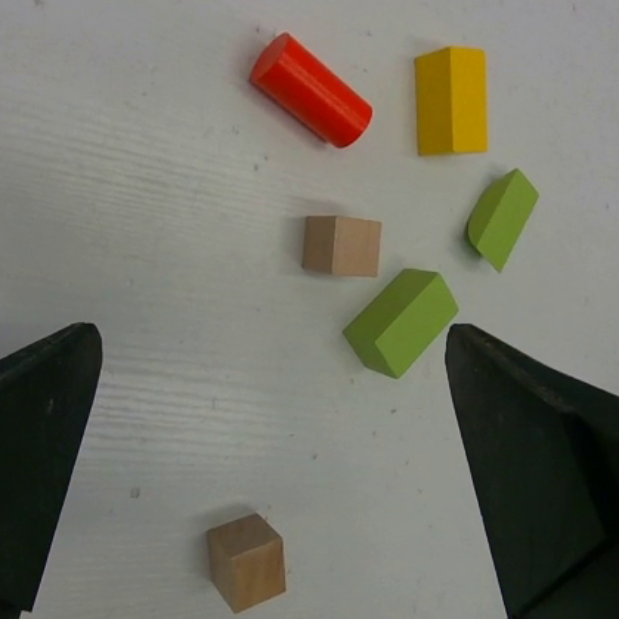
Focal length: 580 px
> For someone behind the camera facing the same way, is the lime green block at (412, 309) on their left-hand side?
no
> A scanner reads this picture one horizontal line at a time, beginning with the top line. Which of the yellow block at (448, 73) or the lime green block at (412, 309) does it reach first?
the yellow block
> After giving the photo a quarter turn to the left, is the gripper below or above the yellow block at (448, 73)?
below
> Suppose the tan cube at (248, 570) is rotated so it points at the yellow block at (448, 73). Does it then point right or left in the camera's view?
right
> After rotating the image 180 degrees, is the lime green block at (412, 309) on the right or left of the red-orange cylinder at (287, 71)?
left
